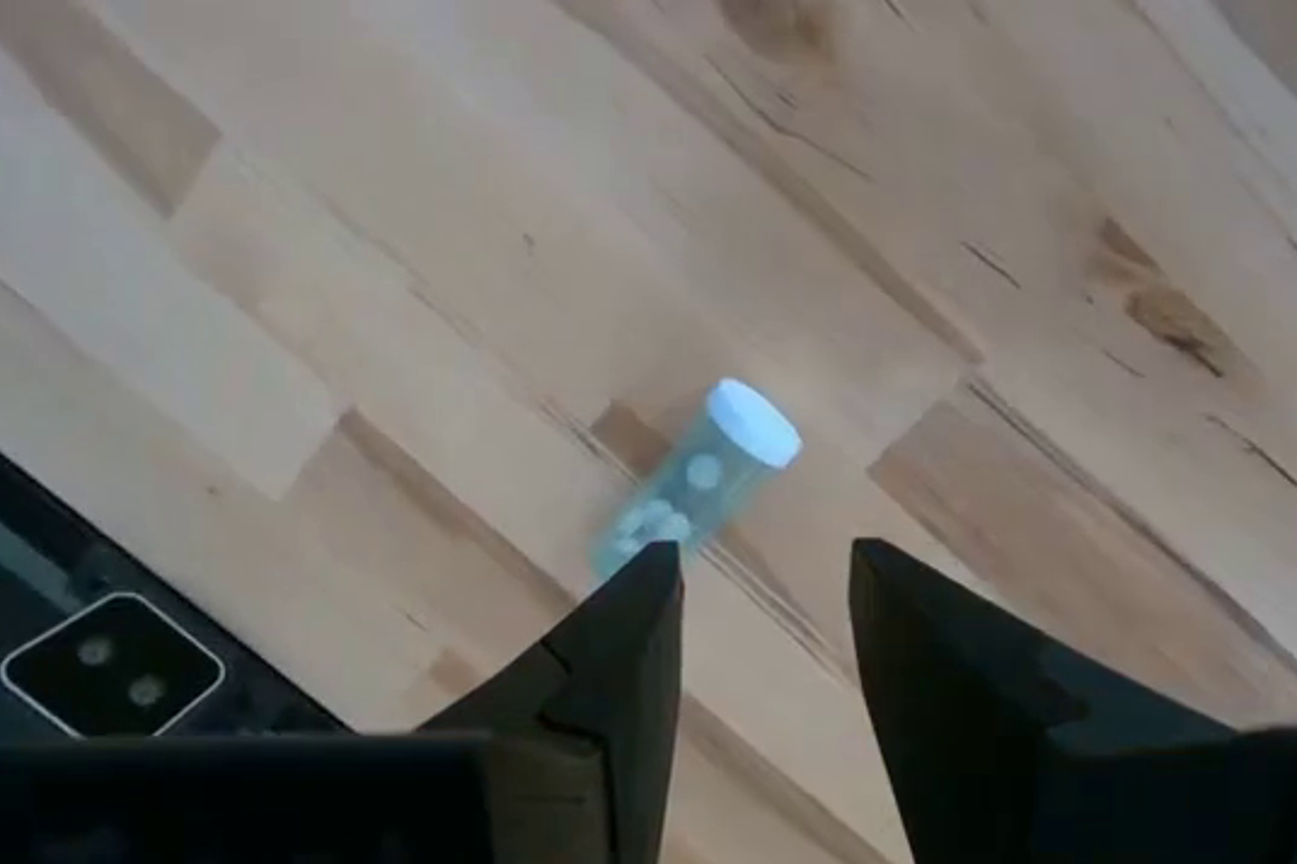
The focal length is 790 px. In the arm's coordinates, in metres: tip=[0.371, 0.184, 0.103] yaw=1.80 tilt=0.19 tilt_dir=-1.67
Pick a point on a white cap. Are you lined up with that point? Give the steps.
White cap: at (753, 424)
Where the gripper would land: (813, 389)
Error right in the picture ~ -0.015 m
Error up in the picture ~ -0.009 m
Picture right, in the arm's axes = (cos(yaw), sin(yaw)) = (cos(1.80), sin(1.80)) = (-0.227, 0.974)
Picture up, in the arm's axes = (-sin(yaw), cos(yaw)) = (-0.974, -0.227)
Move = error right * picture right + error up * picture up = -0.015 * (-0.227, 0.974) + (-0.009) * (-0.974, -0.227) = (0.012, -0.013) m
Goal = tip + move = (0.371, 0.184) + (0.012, -0.013) = (0.383, 0.171) m
Distance to move = sqrt(0.012**2 + (-0.013)**2) = 0.018 m
Lined up (within 0.02 m)? 0.018 < 0.02, so yes
